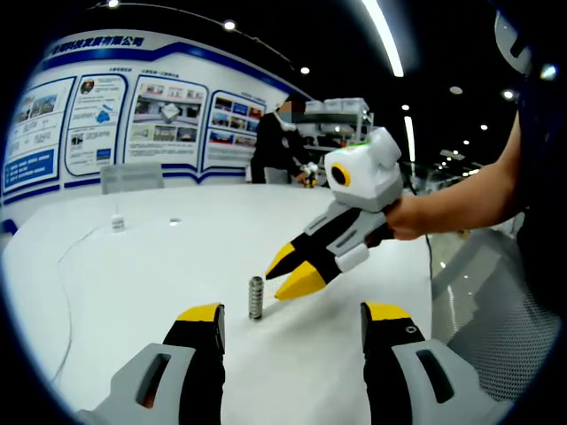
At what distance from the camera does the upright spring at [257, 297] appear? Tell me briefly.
The distance from the camera to the upright spring at [257, 297] is 18.8cm.

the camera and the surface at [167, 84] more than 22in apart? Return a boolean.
true

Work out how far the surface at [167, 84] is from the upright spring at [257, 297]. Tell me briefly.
Measured point to point, the surface at [167, 84] and the upright spring at [257, 297] are 241.4cm apart.

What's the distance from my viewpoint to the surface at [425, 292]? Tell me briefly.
In camera coordinates, the surface at [425, 292] has a depth of 26.6cm.

